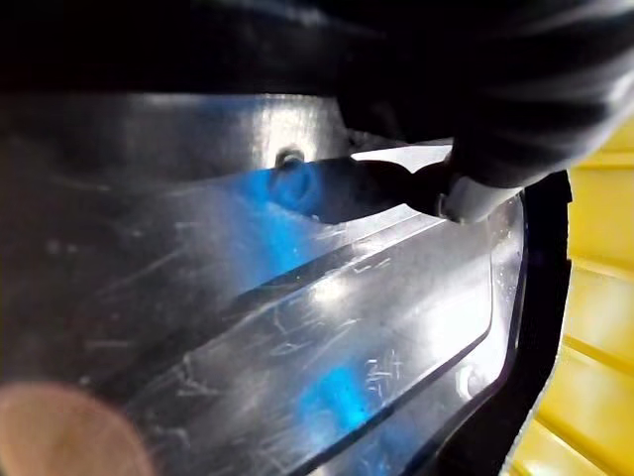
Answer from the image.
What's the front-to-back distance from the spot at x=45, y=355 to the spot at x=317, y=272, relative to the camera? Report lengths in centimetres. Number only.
2.8

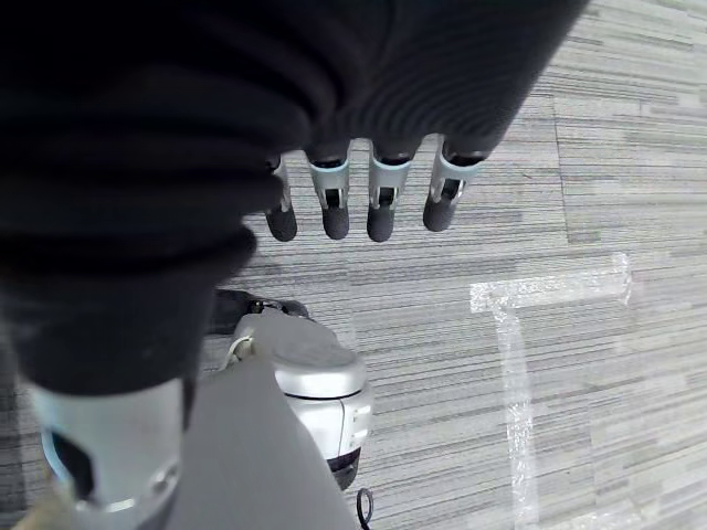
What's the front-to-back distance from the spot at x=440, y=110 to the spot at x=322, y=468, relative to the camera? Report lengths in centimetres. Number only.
8.3

